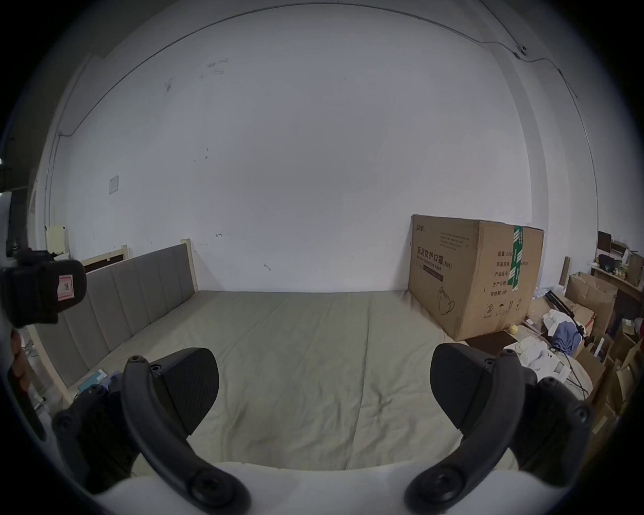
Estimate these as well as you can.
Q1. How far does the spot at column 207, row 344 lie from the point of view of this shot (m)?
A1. 0.630m

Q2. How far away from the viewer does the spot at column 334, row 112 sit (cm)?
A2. 96.8cm

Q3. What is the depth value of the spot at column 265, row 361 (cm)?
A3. 58.0cm

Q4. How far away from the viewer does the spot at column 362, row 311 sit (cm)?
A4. 92.6cm

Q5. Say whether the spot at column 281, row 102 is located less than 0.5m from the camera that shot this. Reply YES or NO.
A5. NO

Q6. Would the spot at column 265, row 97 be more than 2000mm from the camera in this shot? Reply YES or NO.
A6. NO

